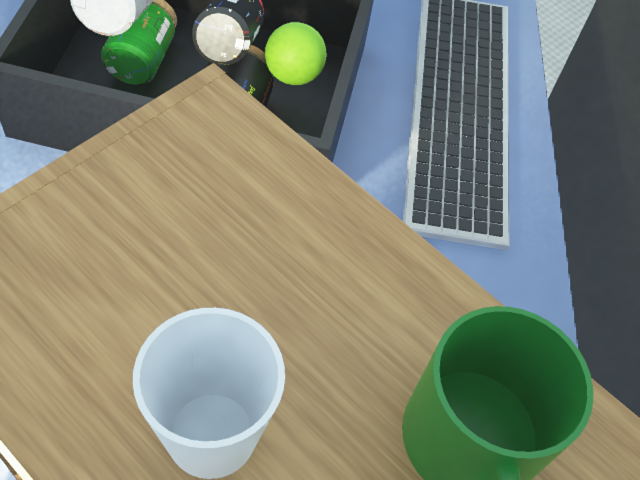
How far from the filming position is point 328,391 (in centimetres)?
45.3

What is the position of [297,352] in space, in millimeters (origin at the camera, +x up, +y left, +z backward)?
(-65, 13, -464)

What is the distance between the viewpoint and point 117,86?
41.32 inches

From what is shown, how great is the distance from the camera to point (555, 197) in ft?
3.367

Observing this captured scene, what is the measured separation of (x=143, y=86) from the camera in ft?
3.459

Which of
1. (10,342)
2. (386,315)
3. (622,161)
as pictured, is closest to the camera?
(10,342)

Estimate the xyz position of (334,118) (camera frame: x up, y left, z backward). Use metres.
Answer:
(0.137, -0.016, -0.902)

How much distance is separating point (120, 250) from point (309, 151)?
145mm

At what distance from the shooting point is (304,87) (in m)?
1.082

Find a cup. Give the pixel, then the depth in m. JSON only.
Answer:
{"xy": [209, 388], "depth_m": 0.435}

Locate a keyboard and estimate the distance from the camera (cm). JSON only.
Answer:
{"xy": [460, 125], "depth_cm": 105.8}

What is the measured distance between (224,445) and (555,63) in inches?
85.78

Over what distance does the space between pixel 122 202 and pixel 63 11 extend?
631 millimetres

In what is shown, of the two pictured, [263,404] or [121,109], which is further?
[121,109]

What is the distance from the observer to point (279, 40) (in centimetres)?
96.2

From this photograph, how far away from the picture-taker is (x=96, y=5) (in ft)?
3.060

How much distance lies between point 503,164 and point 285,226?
586mm

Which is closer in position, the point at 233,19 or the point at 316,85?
the point at 233,19

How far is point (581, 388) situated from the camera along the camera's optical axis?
15.30 inches
